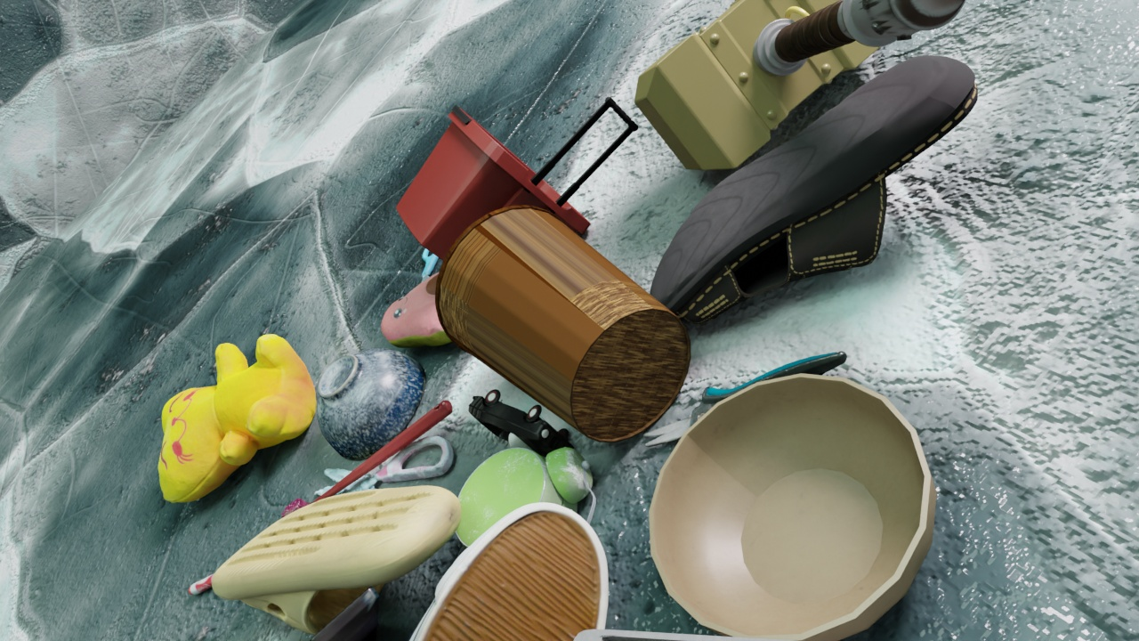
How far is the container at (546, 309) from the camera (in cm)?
60.1
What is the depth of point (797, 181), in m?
0.529
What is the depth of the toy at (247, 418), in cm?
85.4
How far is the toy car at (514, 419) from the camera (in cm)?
62.0
